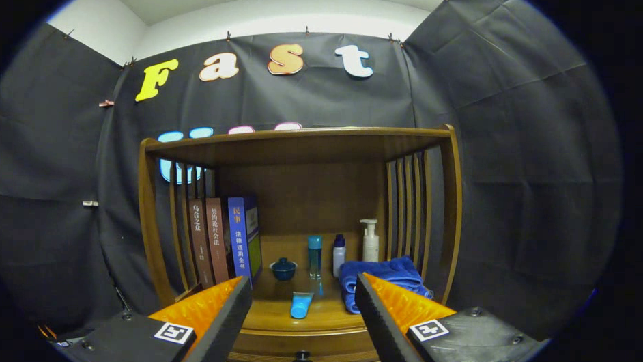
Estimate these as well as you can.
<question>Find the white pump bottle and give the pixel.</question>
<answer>[370, 240]</answer>
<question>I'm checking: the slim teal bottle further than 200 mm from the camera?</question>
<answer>Yes.</answer>
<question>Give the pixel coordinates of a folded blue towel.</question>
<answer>[382, 271]</answer>
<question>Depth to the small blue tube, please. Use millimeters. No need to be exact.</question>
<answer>376</answer>
